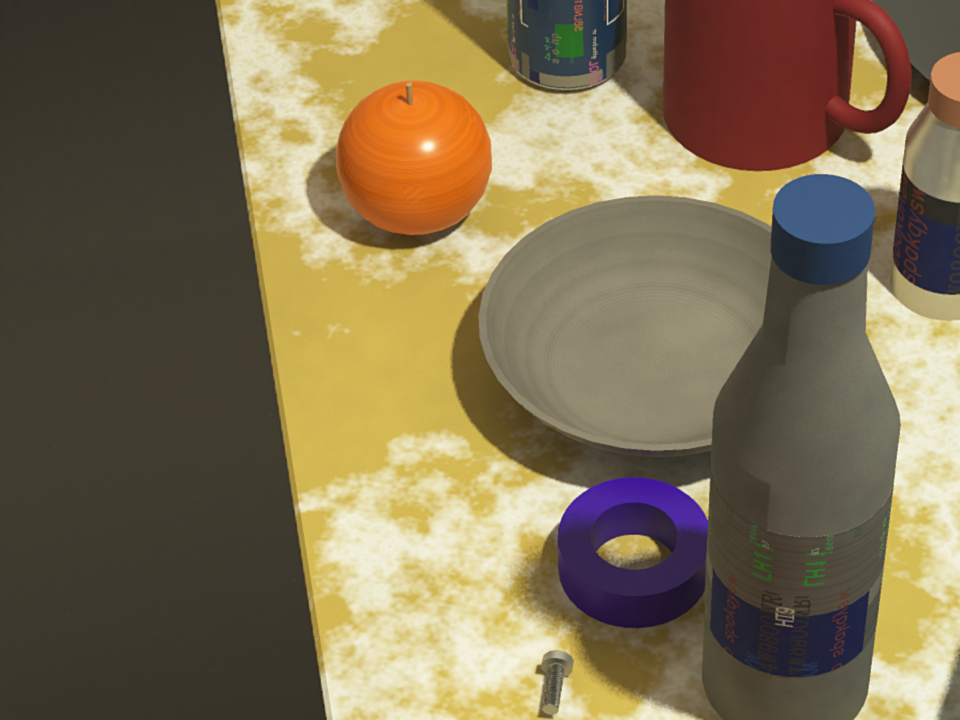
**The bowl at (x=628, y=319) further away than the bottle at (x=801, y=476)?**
Yes

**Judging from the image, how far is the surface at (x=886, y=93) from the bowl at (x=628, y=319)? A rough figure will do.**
0.14 m

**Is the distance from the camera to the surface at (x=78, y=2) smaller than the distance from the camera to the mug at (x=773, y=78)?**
No

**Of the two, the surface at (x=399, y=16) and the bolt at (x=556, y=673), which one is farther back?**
The surface at (x=399, y=16)

